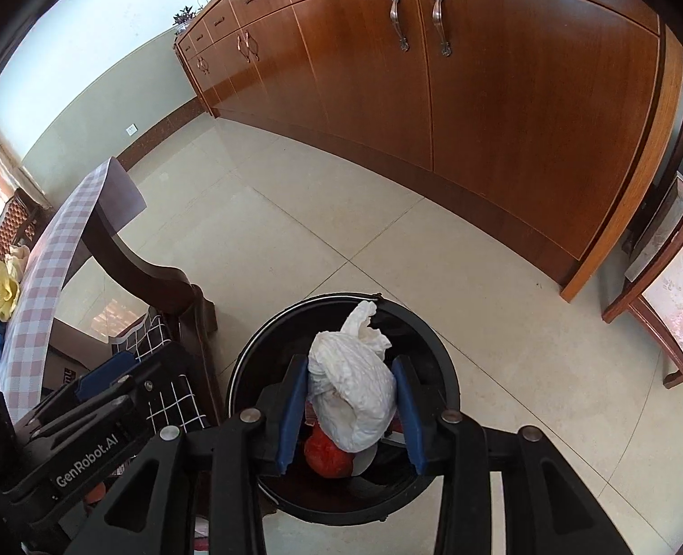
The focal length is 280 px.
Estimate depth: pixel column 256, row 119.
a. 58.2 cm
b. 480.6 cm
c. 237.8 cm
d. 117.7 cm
d
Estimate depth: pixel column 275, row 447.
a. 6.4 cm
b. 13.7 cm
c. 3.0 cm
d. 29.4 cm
a
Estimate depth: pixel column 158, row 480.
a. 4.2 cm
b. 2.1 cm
a
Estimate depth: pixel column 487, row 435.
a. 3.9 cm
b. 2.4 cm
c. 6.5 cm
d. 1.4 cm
c
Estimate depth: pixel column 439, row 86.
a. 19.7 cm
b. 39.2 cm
b
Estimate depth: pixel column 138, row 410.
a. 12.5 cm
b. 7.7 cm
b
